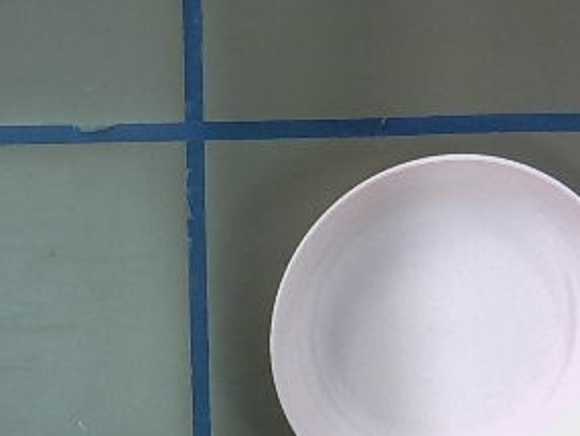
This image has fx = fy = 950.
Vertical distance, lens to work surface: 506 mm
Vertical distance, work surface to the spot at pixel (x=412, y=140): 0 mm
